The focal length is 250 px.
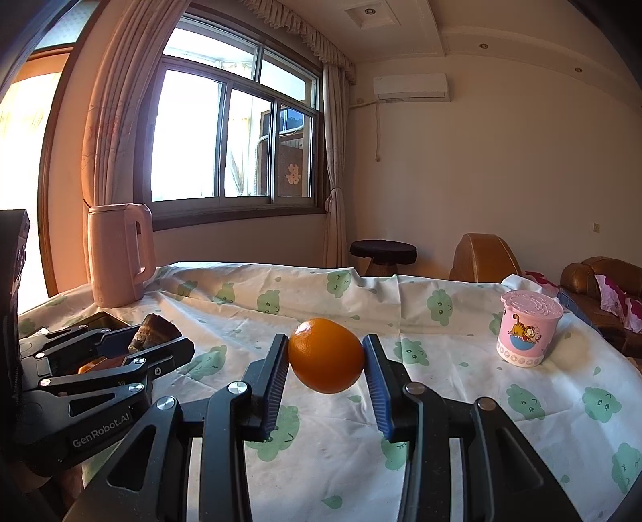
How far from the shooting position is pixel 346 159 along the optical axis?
2384 mm

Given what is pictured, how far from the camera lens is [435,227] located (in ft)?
7.28

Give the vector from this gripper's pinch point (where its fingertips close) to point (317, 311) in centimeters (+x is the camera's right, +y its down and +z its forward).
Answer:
(-1.0, 2.0, 26.4)

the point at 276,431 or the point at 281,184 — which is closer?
the point at 276,431

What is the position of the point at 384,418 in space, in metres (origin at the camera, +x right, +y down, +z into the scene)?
(0.020, 0.047, 0.070)

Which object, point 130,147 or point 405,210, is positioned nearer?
point 130,147

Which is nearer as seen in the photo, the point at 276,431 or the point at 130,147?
the point at 276,431

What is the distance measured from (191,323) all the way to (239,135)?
164.9cm

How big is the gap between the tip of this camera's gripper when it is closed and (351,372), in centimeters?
2.9

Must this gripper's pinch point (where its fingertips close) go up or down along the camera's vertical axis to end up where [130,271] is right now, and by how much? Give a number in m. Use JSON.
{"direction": "up", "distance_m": 0.048}

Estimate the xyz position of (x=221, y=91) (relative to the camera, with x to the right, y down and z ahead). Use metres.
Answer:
(-0.700, -1.270, 1.226)

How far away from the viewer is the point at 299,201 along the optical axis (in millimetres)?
2161

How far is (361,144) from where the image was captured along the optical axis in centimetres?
236.9

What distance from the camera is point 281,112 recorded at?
1780 millimetres

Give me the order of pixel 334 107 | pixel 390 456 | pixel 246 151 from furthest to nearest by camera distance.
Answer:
pixel 334 107 → pixel 246 151 → pixel 390 456

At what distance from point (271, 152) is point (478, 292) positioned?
1.86m

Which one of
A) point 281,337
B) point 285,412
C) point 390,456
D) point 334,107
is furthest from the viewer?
point 334,107

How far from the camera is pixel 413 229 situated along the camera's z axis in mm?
2336

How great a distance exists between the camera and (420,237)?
7.591 ft

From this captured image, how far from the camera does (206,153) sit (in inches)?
51.87

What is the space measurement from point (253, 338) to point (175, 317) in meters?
0.16

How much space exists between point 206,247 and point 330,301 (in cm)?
121.4

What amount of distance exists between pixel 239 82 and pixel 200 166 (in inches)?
27.84

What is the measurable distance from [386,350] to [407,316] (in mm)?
81

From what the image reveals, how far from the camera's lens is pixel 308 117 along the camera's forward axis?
81.19 inches

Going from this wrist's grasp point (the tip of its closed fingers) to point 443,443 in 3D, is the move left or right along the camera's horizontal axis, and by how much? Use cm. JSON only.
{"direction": "right", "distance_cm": 3.1}

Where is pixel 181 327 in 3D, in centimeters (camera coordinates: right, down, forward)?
(-22.4, 8.0, 33.7)
